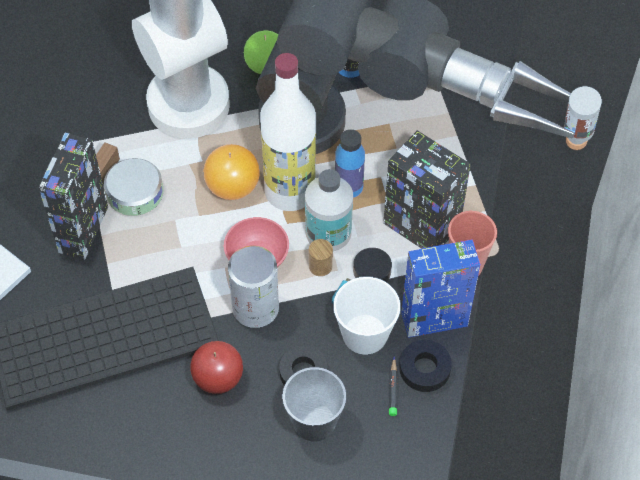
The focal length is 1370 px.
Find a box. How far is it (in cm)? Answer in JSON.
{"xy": [439, 288], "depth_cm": 180.7}
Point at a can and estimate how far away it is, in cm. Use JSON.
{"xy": [133, 186], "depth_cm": 200.1}
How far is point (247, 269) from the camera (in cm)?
182.7
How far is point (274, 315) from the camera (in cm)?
191.3
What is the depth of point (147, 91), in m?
2.10
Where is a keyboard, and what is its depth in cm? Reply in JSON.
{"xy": [102, 337], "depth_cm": 189.1}
